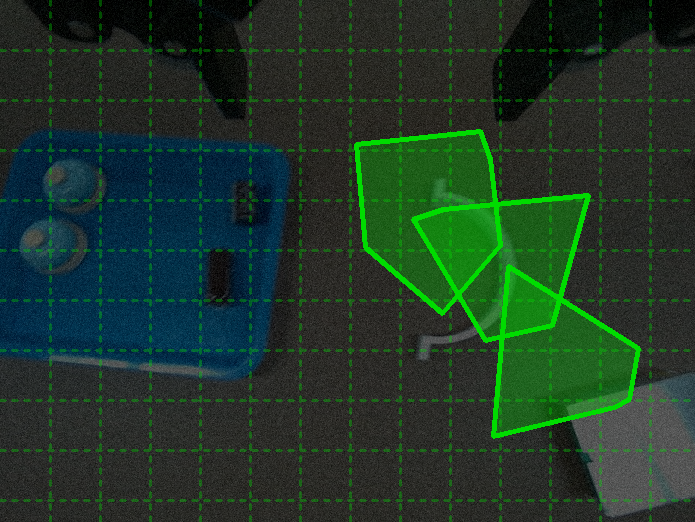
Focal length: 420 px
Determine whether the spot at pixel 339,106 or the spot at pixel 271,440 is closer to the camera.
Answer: spot at pixel 271,440
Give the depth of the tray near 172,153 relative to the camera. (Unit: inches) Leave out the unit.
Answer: 19.5
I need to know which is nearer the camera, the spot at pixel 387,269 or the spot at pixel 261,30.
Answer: spot at pixel 387,269
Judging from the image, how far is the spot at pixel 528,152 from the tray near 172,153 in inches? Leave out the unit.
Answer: 16.6
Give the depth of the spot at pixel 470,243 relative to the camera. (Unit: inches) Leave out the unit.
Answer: 18.8
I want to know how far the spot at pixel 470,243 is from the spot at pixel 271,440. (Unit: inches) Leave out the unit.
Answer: 11.9
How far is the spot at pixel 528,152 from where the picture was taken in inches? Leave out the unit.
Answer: 19.7
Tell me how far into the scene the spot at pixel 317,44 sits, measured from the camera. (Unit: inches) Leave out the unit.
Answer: 21.5
